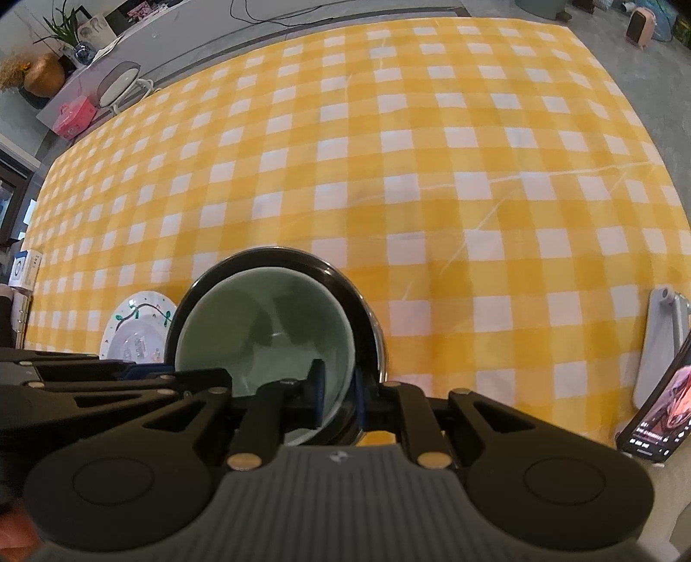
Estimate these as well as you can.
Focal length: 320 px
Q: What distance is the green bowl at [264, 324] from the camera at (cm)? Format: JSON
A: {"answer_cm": 16.3}
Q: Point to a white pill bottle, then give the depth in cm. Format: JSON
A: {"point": null, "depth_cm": null}
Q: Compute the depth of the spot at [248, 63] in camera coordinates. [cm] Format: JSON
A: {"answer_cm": 39.8}
